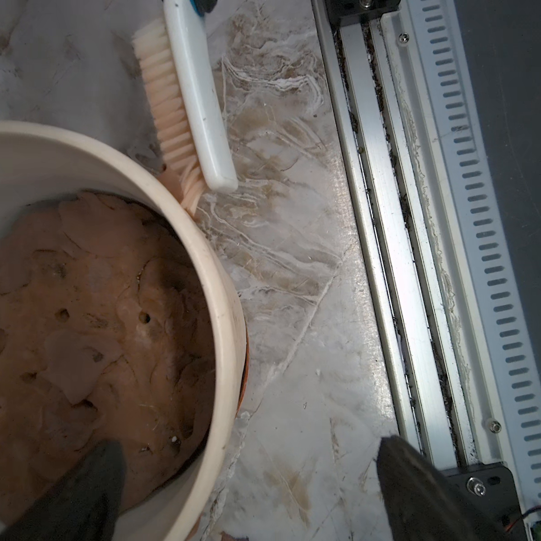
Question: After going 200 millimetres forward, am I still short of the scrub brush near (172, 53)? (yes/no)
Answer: No.

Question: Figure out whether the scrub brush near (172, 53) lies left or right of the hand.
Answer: Left, I think.

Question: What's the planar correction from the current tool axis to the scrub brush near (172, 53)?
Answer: You'd move 38 millimetres to the left and 113 millimetres up.

